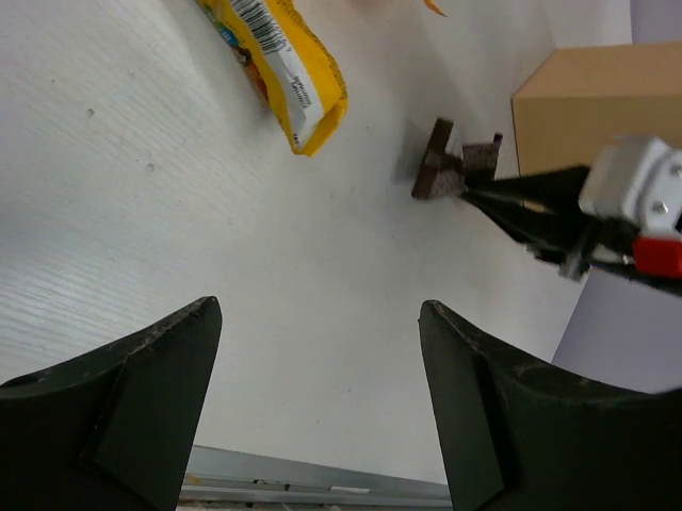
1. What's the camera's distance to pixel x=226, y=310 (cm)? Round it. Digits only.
26
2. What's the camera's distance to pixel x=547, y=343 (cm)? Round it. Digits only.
71
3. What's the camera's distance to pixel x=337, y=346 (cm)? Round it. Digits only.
34
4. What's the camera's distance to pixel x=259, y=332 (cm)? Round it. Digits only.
28
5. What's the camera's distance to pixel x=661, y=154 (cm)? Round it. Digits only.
20
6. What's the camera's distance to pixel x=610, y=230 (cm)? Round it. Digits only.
27
